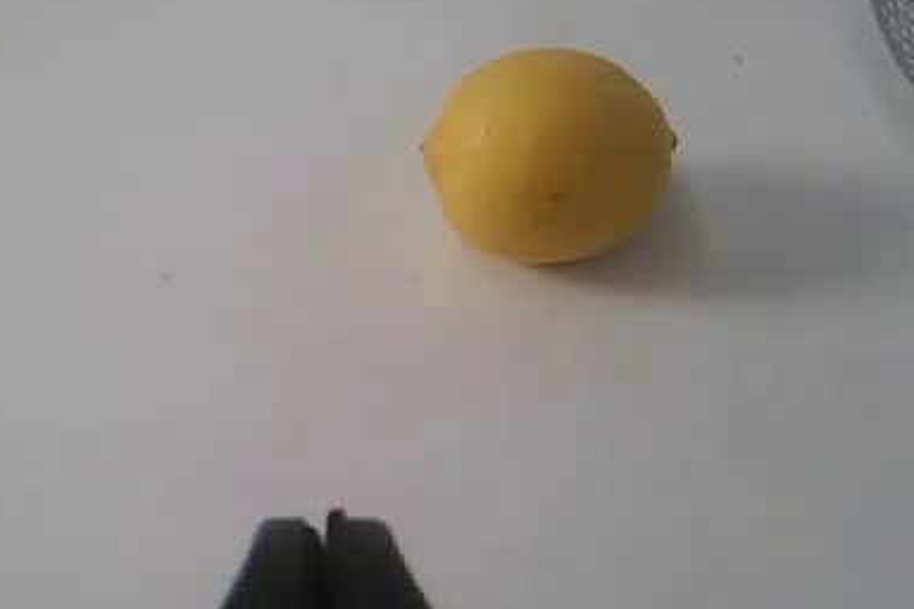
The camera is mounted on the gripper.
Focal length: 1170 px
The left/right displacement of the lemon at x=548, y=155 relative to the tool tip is 0.057 m right.
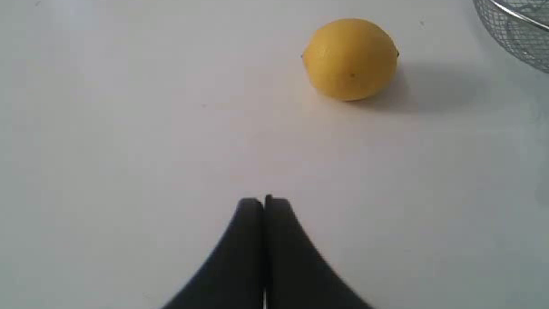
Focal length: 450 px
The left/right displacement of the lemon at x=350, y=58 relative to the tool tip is 0.057 m right.
